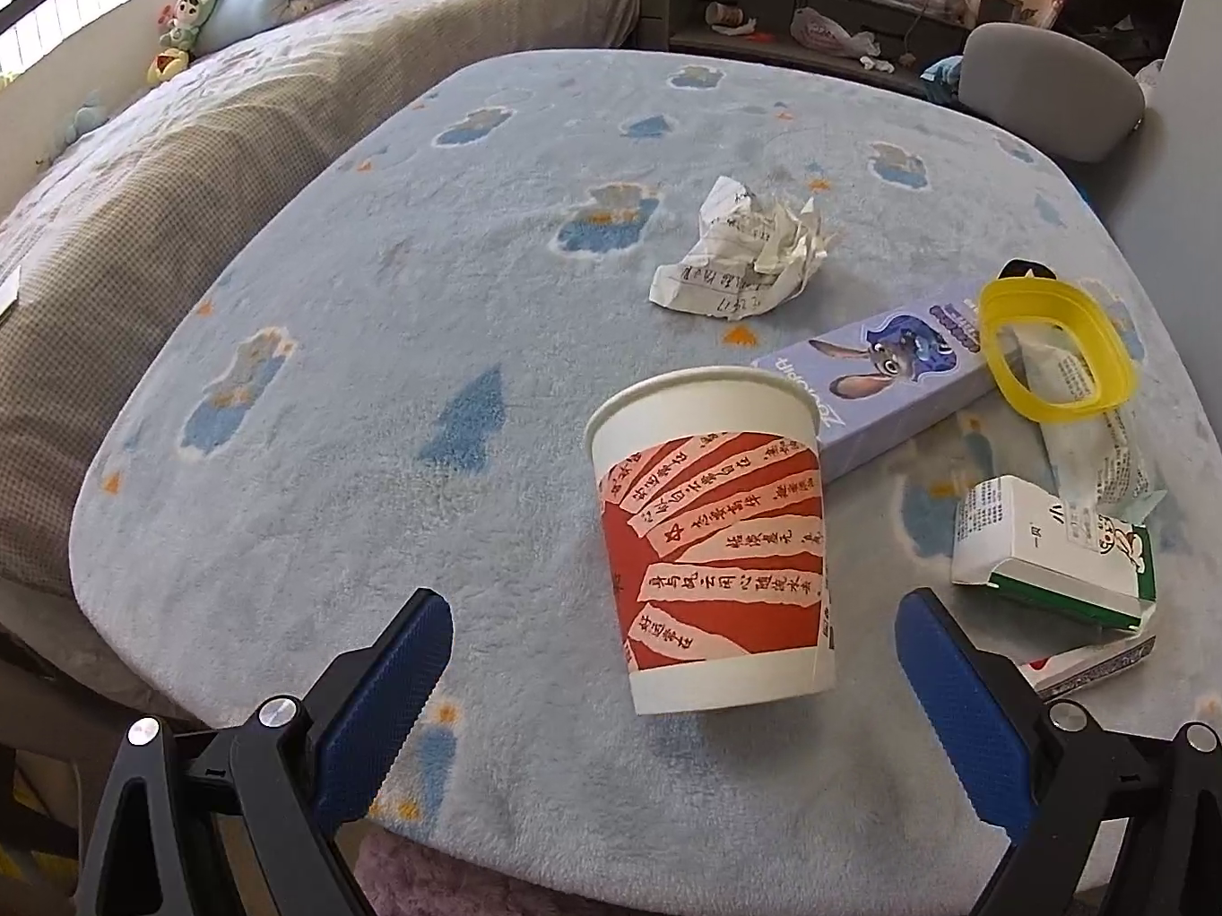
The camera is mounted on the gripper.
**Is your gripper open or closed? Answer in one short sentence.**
My gripper is open.

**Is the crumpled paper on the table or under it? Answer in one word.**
On

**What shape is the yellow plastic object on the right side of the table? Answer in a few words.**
A rounded, open ring

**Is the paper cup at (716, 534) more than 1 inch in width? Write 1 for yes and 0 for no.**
1

